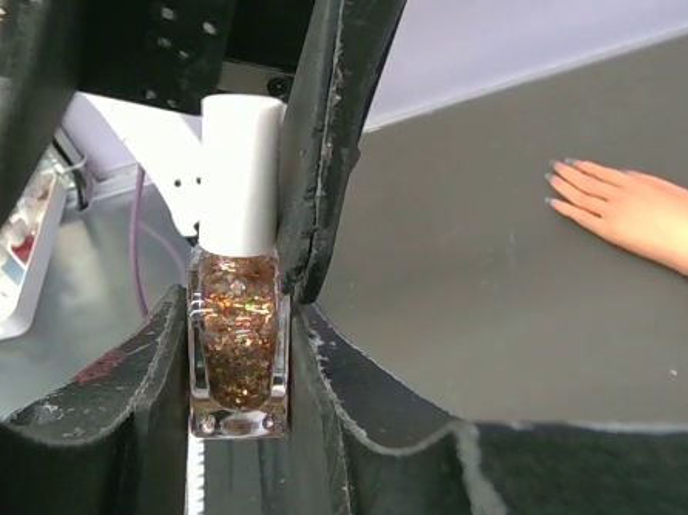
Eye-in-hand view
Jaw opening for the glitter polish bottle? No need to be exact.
2 centimeters

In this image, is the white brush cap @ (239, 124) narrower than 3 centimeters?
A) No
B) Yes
B

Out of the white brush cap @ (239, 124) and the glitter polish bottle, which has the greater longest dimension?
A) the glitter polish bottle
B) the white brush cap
A

